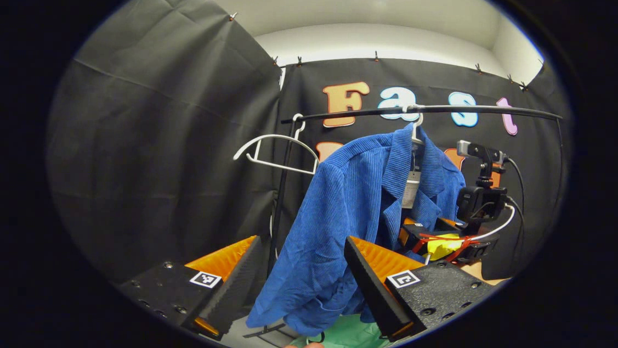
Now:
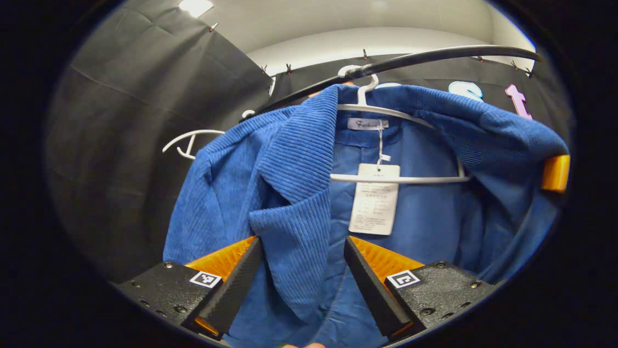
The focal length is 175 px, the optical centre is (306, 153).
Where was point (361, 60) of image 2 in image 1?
[372, 61]
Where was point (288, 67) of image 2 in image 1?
[299, 60]
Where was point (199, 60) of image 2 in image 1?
[221, 50]
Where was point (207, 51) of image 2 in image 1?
[228, 42]
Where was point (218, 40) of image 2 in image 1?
[237, 30]
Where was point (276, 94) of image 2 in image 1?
[287, 86]
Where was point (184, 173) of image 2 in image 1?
[212, 168]
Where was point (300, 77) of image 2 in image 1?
[312, 71]
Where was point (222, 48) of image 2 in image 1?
[241, 37]
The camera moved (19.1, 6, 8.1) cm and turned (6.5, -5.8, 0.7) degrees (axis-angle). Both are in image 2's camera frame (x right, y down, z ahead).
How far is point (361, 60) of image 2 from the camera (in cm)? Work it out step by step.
Match in image 1: (372, 61)
Lens distortion: too large to triangulate
Depth ~ 88.7 cm
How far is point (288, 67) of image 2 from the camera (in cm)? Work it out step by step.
Match in image 1: (299, 60)
Lens distortion: too large to triangulate
Depth ~ 116.3 cm
